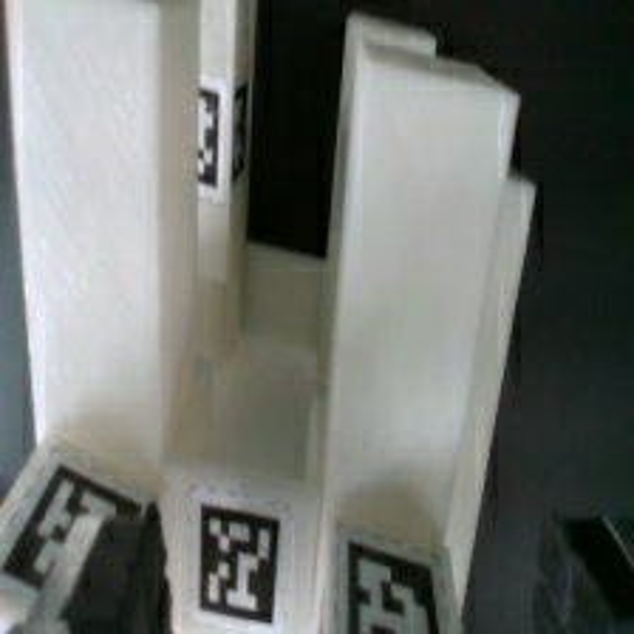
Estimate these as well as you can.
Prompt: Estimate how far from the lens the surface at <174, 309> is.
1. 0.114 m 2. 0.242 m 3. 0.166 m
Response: 1

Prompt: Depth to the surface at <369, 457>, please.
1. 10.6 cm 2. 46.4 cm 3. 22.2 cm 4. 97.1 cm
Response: 1

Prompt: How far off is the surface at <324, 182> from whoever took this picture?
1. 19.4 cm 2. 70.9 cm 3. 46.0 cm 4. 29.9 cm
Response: 1

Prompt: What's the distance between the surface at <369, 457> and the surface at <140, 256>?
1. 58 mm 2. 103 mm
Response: 1

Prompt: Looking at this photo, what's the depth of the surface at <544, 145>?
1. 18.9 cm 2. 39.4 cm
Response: 1

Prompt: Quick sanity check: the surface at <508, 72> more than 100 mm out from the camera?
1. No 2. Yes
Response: 2

